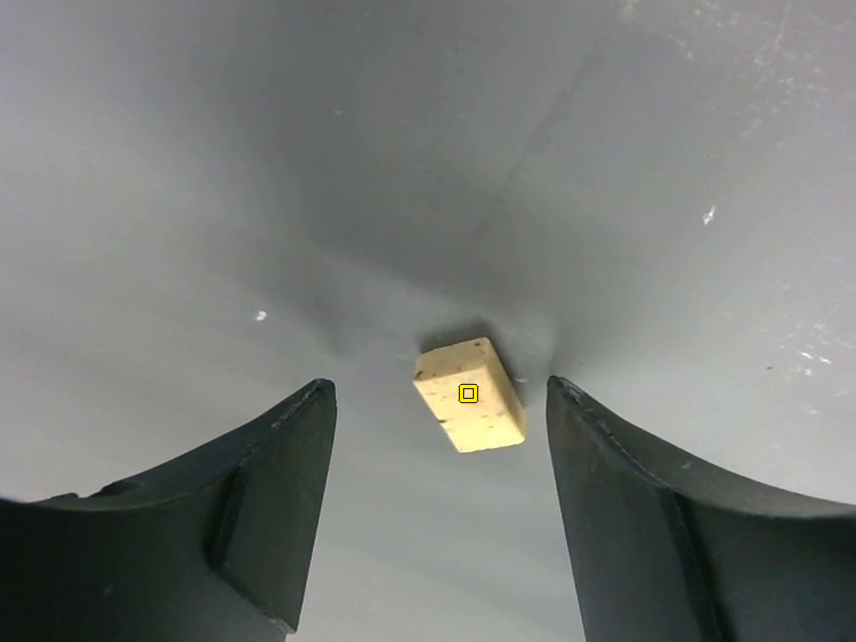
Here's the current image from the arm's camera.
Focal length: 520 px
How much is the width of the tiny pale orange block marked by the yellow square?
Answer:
~23 millimetres.
